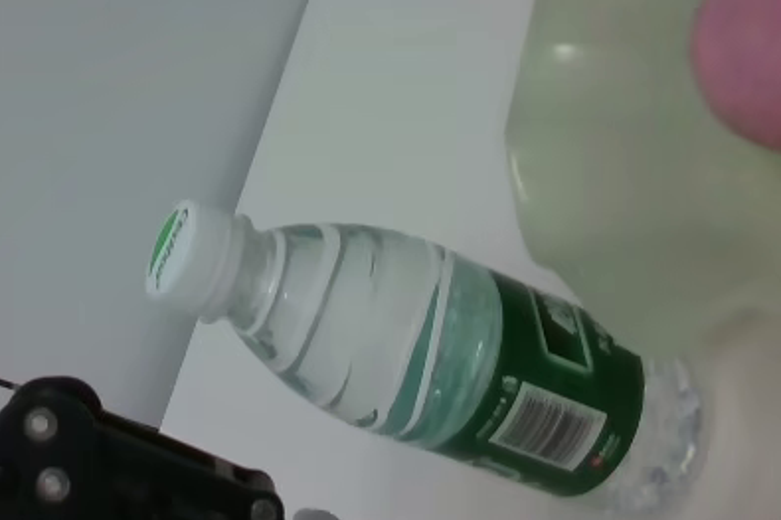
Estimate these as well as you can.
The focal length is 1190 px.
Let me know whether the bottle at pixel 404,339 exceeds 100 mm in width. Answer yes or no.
no
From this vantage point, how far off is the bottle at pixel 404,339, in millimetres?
342 mm
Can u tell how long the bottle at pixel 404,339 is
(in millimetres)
177 mm
